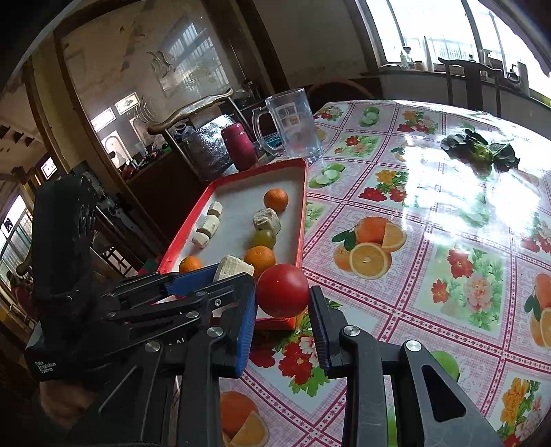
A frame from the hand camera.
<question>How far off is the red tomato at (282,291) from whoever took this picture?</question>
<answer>4.5 in.</answer>
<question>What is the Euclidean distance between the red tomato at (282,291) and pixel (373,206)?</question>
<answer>8.0 in.</answer>
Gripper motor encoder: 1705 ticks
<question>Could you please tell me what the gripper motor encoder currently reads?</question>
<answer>1705 ticks</answer>
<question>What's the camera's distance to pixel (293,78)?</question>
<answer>59.3 in.</answer>
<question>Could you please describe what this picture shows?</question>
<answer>A gripper holds a round red item that looks like a tomato above a table with a fruit-and-flower patterned cloth, beside a red-rimmed tray of small produce-like items and a clear pitcher.</answer>
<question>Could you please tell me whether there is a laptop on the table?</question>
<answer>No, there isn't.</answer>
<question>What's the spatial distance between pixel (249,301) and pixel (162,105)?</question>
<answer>71.3 in.</answer>
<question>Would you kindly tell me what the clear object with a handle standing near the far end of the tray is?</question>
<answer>It is a transparent pitcher.</answer>
